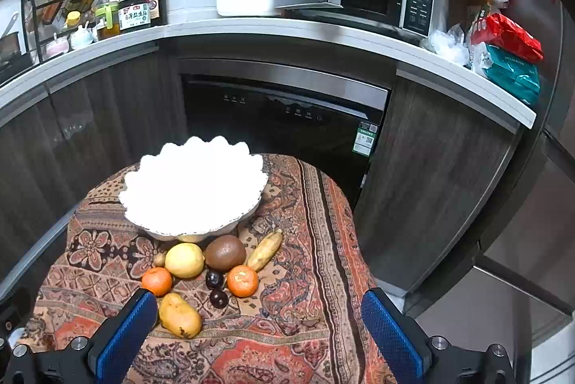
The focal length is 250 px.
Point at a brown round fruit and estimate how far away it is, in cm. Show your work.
Position in the image: (226, 253)
Edge pixels: (206, 263), (243, 244)
Span in the image = √((243 - 206)² + (263 - 244)²) = 42 px
Physical span ≈ 6.4 cm
Distance from the camera = focal length · physical span / span in the image = 250 · 6.4 / 42 = 38.1 cm
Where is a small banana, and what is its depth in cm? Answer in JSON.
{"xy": [264, 249], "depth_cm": 39.0}
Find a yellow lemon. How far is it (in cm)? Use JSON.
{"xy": [184, 259], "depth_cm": 35.1}
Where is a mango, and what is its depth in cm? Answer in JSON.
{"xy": [179, 320], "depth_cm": 29.3}
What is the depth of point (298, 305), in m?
0.347
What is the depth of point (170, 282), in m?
0.347
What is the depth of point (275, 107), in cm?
59.6
